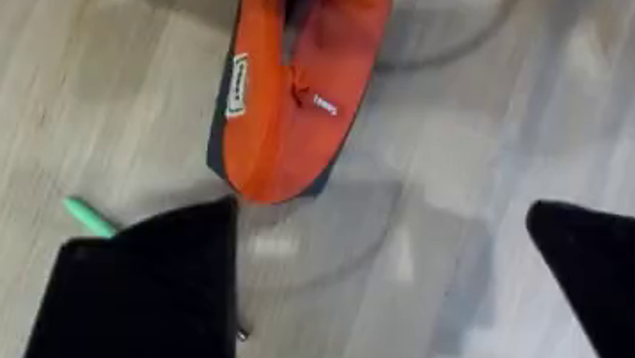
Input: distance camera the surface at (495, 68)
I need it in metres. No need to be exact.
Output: It's 0.43 m away.
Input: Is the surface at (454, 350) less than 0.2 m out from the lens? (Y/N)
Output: N
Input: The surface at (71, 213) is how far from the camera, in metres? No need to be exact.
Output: Its depth is about 0.41 m.
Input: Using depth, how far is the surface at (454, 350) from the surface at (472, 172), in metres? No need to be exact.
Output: 0.11 m or so.
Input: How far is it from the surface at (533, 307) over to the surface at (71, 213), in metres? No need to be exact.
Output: It comes to 0.30 m.
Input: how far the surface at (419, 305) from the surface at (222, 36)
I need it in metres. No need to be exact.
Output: Straight line: 0.21 m.
